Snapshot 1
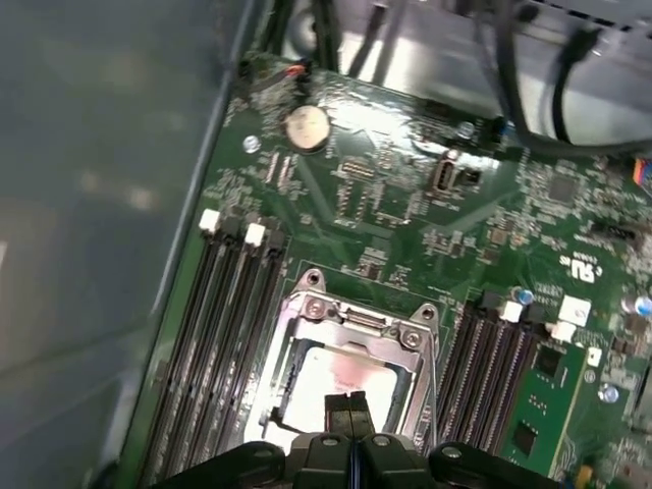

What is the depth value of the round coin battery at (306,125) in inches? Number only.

7.2

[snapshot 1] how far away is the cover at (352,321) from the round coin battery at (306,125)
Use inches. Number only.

3.6

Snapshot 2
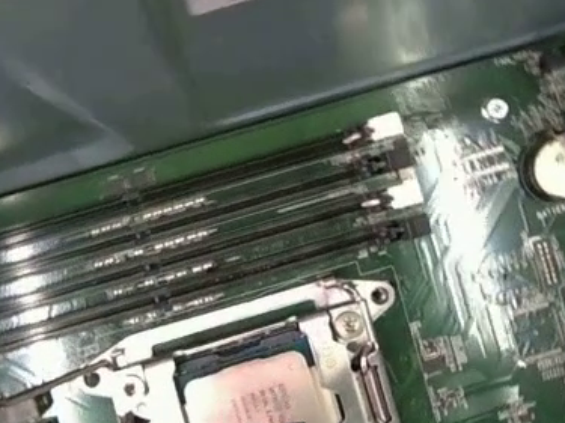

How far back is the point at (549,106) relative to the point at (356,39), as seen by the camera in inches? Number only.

2.5

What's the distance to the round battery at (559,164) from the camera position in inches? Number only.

7.5

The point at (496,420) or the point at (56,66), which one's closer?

point at (56,66)

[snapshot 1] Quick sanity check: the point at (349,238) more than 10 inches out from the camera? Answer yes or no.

No

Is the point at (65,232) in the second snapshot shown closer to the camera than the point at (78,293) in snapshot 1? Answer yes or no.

No

